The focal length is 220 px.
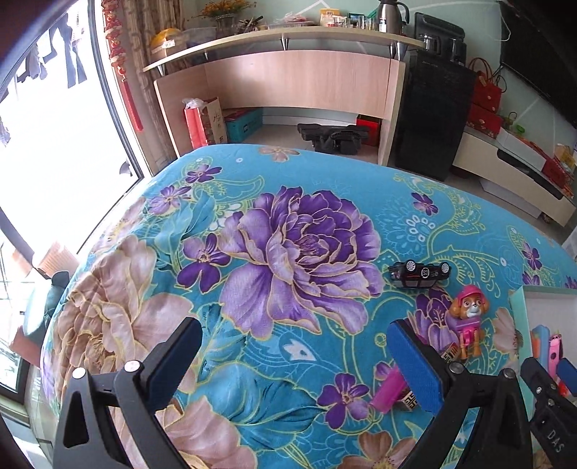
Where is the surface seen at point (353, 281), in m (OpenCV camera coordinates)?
(0.063, 0.028, 0.222)

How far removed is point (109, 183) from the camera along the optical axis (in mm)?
1329

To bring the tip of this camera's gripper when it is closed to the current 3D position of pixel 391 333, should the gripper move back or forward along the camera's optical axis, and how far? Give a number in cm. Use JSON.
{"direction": "back", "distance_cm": 2.8}

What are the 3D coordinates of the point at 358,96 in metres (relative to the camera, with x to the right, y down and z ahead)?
(0.377, -0.908, 0.997)

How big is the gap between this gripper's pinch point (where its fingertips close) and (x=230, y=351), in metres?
0.092

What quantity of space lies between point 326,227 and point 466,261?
0.195 meters

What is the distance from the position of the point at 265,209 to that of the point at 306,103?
1.222 metres

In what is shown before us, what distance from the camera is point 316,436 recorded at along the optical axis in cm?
13.3

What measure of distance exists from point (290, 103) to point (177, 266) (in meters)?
1.346

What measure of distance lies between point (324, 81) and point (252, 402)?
1.411 meters

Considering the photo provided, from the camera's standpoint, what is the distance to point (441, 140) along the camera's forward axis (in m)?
0.866

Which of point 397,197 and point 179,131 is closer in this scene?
point 397,197

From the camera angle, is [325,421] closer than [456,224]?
Yes

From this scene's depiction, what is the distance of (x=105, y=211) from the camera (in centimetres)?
118.2

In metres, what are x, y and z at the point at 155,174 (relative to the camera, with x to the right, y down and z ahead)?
(-0.916, -0.532, 1.206)

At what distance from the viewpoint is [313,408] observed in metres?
0.149

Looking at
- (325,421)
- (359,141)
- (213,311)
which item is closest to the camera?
(325,421)

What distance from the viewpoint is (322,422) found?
0.141 meters

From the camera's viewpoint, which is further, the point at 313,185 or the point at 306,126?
the point at 306,126

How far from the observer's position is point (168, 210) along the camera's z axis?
0.295 m

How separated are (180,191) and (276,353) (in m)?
0.295

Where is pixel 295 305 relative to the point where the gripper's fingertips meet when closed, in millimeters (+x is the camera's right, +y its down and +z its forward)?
(3, 15, 81)

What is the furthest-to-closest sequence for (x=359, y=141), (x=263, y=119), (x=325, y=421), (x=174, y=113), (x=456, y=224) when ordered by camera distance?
(x=263, y=119), (x=174, y=113), (x=359, y=141), (x=456, y=224), (x=325, y=421)

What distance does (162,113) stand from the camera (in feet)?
3.141

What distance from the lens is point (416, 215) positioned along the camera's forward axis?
0.880 ft

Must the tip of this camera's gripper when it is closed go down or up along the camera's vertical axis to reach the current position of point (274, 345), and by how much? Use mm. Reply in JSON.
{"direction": "down", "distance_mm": 46}

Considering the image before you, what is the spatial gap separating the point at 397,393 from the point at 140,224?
0.373 meters
